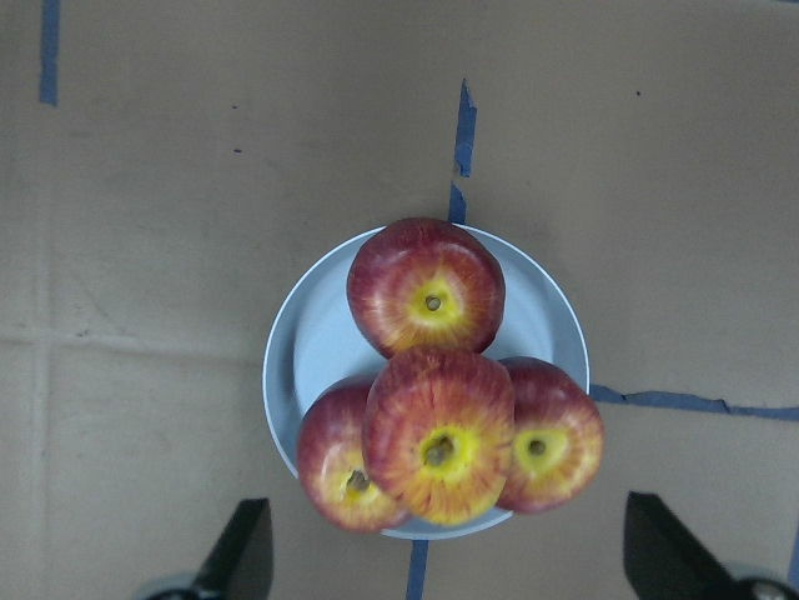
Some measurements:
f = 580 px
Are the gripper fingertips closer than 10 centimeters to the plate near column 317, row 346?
nope
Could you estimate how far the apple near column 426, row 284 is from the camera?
It's 26.5 centimeters away.
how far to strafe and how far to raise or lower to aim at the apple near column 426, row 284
About 0.2 centimeters to the left and 5.5 centimeters up.
